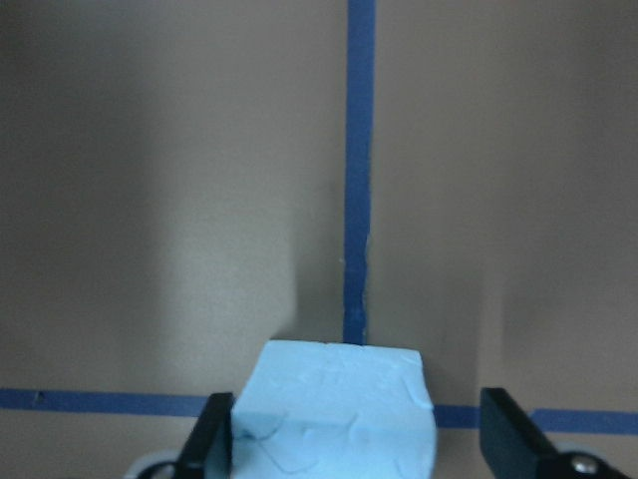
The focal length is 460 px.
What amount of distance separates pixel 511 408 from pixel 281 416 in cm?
6.6

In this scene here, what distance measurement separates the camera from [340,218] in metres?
0.180

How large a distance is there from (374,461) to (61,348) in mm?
147

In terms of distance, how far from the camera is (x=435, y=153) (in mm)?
172

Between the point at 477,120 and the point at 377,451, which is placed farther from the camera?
the point at 477,120

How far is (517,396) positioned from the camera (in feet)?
0.602

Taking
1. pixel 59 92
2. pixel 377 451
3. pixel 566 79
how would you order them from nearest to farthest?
pixel 377 451
pixel 566 79
pixel 59 92

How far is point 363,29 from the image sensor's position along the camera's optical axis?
0.168 meters

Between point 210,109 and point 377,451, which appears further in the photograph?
point 210,109

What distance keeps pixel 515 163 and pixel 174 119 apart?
0.427 feet

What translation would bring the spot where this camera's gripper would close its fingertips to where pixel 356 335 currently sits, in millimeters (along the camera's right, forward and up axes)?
(2, 27, 19)

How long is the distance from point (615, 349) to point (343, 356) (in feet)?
0.342

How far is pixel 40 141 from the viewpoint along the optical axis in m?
0.188

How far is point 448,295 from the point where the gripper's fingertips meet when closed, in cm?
5.6

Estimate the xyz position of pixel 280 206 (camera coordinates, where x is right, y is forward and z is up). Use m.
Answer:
(-0.016, 0.182, 0.013)

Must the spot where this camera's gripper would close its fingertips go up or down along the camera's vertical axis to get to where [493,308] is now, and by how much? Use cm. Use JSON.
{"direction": "up", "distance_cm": 3.1}

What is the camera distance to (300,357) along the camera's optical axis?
175 mm

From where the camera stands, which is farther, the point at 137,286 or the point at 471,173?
the point at 137,286

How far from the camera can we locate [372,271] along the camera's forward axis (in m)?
0.182

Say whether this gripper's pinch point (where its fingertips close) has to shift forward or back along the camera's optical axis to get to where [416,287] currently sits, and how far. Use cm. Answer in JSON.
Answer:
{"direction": "forward", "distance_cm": 2.1}

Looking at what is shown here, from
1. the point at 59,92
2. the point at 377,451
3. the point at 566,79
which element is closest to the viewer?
the point at 377,451

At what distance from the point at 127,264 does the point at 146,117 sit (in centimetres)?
6.1

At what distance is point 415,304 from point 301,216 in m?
0.057

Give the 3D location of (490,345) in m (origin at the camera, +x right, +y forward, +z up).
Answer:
(0.066, 0.182, -0.042)

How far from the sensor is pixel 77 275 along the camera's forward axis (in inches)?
7.69

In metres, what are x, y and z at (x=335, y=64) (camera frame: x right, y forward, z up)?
(0.005, 0.171, 0.065)

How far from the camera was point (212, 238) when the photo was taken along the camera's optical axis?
0.187 metres
